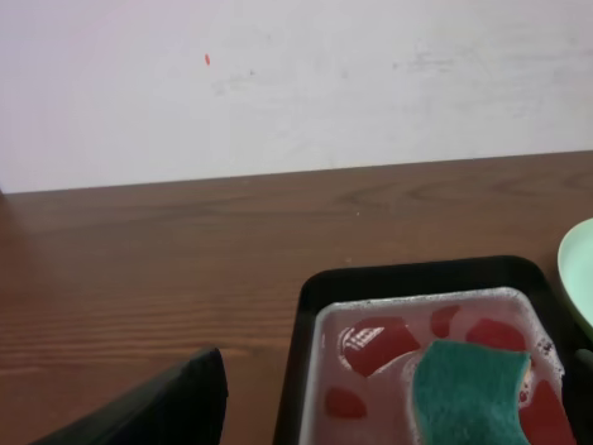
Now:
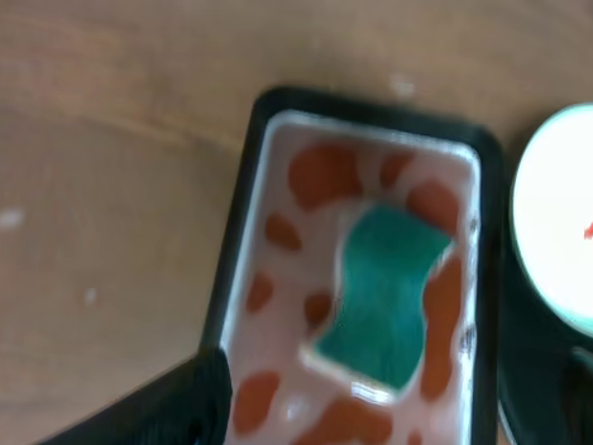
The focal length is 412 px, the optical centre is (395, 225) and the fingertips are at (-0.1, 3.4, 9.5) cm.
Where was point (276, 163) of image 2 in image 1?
[328, 343]
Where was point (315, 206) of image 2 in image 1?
[373, 370]
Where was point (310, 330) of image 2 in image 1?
out of view
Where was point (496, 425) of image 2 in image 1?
out of view
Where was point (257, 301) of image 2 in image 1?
out of view
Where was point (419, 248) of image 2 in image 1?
[493, 365]
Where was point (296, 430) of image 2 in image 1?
out of view
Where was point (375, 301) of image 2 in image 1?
[463, 434]
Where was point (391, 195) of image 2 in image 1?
[448, 340]
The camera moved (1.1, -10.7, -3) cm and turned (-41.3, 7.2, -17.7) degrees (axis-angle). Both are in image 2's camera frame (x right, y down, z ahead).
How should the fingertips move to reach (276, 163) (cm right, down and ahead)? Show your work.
Match in image 1: (328, 343)
Lens distortion: small
Corrected for the turn = (328, 343) rotated by (41.3, -7.2, 17.7) degrees = (278, -7)
Disparity in y = -7 - 163 = -170 px
Pixels from centre = -7 - 225 = -232 px
Depth = (focal length * move down - pixels from centre * move ahead) / disparity = (412 * (-10.7) - (-232) * (-3)) / (-170) = (-4408.4 - 696) / (-170) = -5104.4 / (-170) = 30.0 cm
Right of the camera = (x - centre x) * depth / focal length = (276 - 395) * 30.0 / 412 = -8.7 cm
Down from the camera = (y - centre y) * depth / focal length = (163 - 225) * 30.0 / 412 = -4.5 cm
From the fingertips = (right, down, depth) - fingertips = (-8.7, -4.5, 30.0) - (-0.1, 3.4, 9.5) = (-8.6, -7.9, 20.5) cm
Would the fingertips close on that exact spot? no
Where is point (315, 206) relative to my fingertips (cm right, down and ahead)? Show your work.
Match in image 1: (373, 370)
Lens distortion: small
Corrected for the turn = (373, 370) rotated by (41.3, -7.2, 17.7) degrees = (321, 40)
Disparity in y = 40 - 206 = -166 px
Pixels from centre = 40 - 225 = -185 px
Depth = (focal length * move down - pixels from centre * move ahead) / disparity = (412 * (-10.7) - (-185) * (-3)) / (-166) = (-4408.4 - 555) / (-166) = -4963.4 / (-166) = 29.9 cm
Right of the camera = (x - centre x) * depth / focal length = (315 - 395) * 29.9 / 412 = -5.8 cm
Down from the camera = (y - centre y) * depth / focal length = (206 - 225) * 29.9 / 412 = -1.4 cm
From the fingertips = (right, down, depth) - fingertips = (-5.8, -1.4, 29.9) - (-0.1, 3.4, 9.5) = (-5.7, -4.8, 20.4) cm
Would the fingertips close on that exact spot? no
